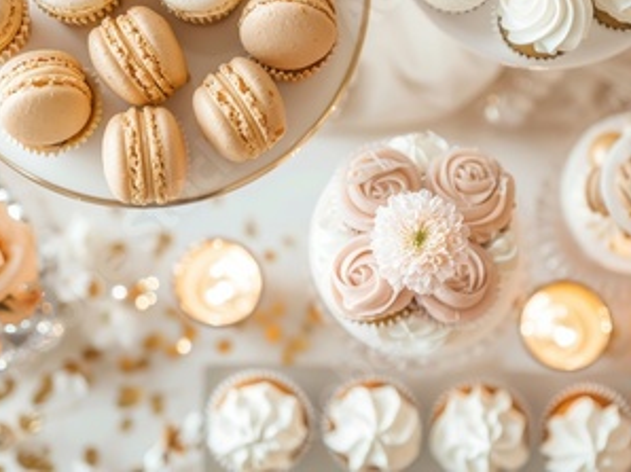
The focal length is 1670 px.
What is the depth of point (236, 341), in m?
0.89
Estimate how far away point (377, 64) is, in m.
0.90
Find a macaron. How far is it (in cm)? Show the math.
Pixel: (240, 111)
Opposite edges: (225, 64), (255, 157)
Apparent size = √((255 - 225)² + (157 - 64)²) = 98 px
Real size ≈ 4.0 cm
Distance from the camera = focal length · real size / apparent size = 1670 · 4.0 / 98 = 68.2 cm
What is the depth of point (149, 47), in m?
0.68
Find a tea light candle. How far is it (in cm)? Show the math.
Pixel: (566, 327)
Opposite edges: (524, 307), (606, 343)
Apparent size = √((606 - 524)² + (343 - 307)²) = 90 px
Real size ≈ 4.7 cm
Distance from the camera = focal length · real size / apparent size = 1670 · 4.7 / 90 = 87.2 cm
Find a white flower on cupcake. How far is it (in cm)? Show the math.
Pixel: (418, 240)
Opposite edges: (409, 288), (426, 191)
Apparent size = √((426 - 409)² + (288 - 191)²) = 98 px
Real size ≈ 4.1 cm
Distance from the camera = focal length · real size / apparent size = 1670 · 4.1 / 98 = 69.9 cm
